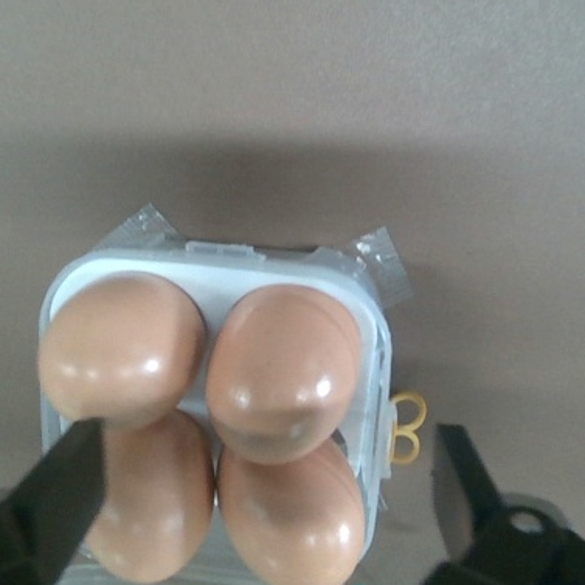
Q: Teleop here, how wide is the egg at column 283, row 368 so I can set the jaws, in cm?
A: Approximately 3.8 cm.
